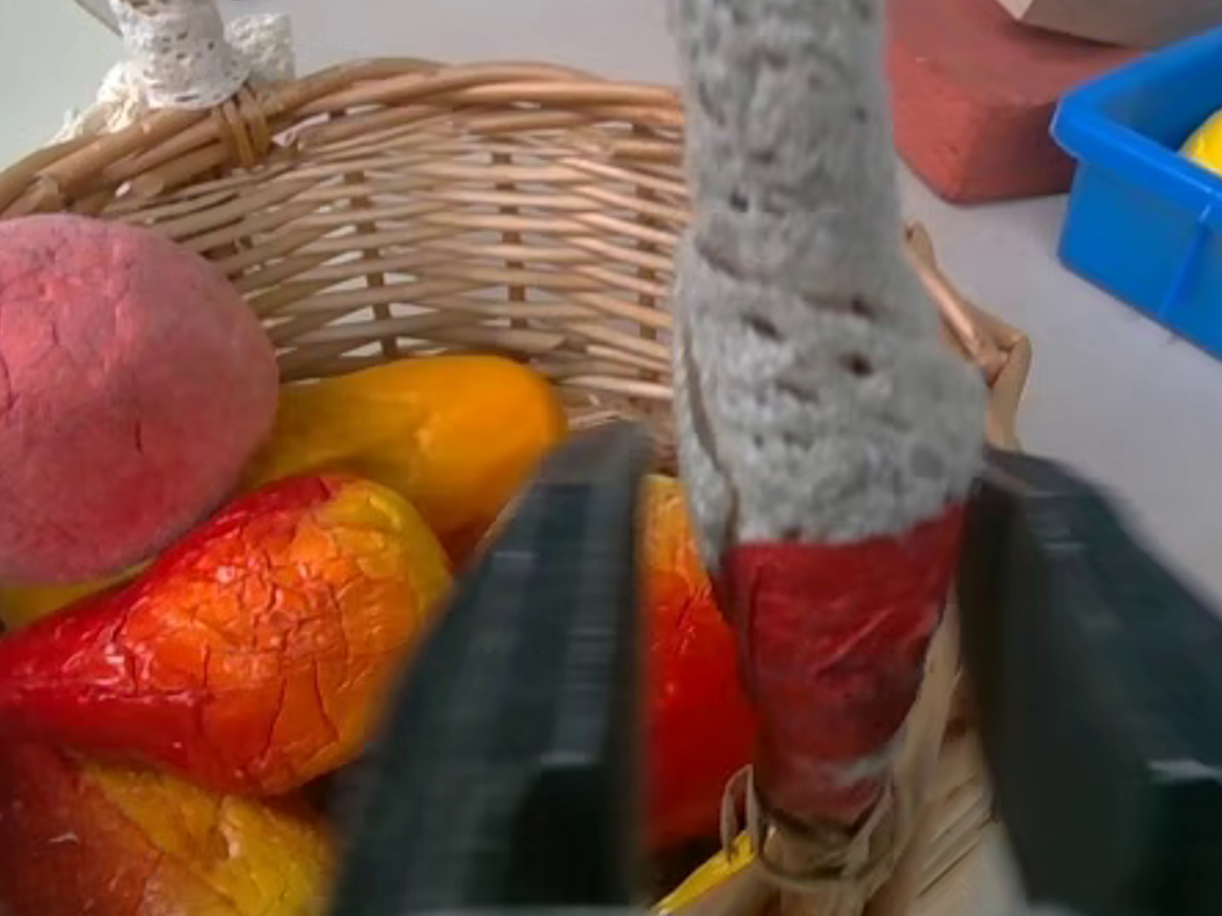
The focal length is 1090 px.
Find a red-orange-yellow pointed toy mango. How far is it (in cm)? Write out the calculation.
Location: (222, 638)
Edges: (81, 754), (441, 544)
Size in the image = √((441 - 81)² + (754 - 544)²) = 417 px
Real size ≈ 5.9 cm
Distance from the camera = focal length · real size / size in the image = 1090 · 5.9 / 417 = 15.4 cm
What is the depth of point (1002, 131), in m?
0.38
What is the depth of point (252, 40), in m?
0.21
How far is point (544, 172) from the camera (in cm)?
24.2
